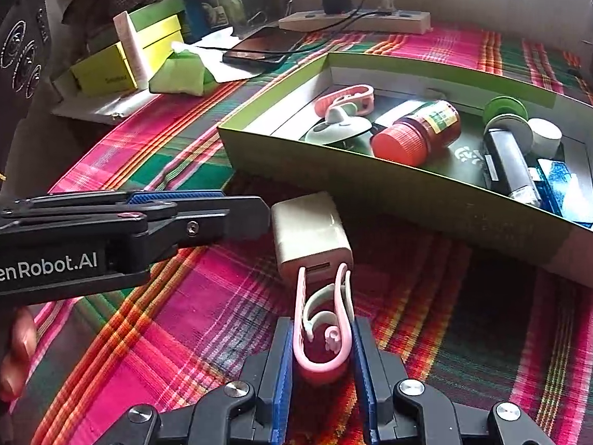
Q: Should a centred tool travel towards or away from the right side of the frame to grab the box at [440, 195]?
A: towards
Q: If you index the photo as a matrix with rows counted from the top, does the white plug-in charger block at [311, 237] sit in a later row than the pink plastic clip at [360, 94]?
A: yes
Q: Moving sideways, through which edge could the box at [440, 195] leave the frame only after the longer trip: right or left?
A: left
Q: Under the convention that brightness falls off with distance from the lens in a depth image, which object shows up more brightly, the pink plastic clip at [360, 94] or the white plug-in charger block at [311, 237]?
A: the white plug-in charger block
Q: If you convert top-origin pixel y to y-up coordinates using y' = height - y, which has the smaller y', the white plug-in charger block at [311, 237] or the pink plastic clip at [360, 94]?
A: the white plug-in charger block
